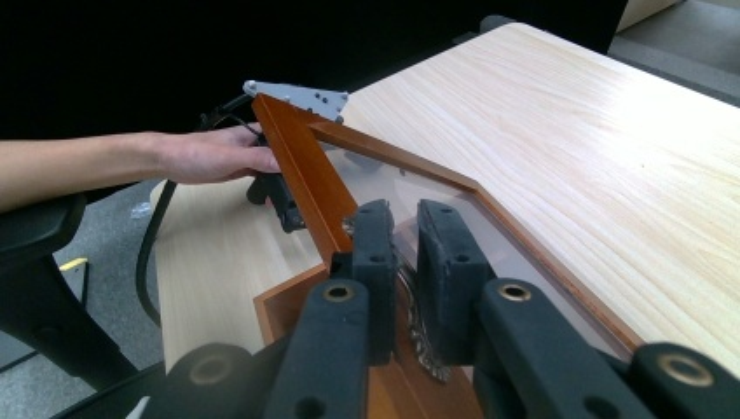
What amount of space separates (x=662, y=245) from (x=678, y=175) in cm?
8.7

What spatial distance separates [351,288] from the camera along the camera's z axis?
71 mm

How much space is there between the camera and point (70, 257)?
1434mm

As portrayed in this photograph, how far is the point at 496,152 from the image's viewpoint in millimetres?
414

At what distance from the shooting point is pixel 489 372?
7.3 centimetres

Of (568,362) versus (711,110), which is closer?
(568,362)

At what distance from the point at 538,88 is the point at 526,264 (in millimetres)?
286

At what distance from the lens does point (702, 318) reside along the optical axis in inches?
10.43

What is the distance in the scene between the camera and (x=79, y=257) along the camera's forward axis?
1.425m

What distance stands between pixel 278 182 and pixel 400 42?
964 mm

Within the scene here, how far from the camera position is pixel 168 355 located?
0.332 meters

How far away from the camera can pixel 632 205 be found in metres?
0.337

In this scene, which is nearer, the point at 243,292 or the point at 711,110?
the point at 243,292

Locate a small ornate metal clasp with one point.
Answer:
(416, 337)

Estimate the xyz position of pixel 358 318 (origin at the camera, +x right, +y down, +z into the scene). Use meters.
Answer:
(-0.002, 0.018, 0.063)

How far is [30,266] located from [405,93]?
0.464 m

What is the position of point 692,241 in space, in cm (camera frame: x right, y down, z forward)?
(26.0, 2.6, 30.3)

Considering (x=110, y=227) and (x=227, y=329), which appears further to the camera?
(x=110, y=227)
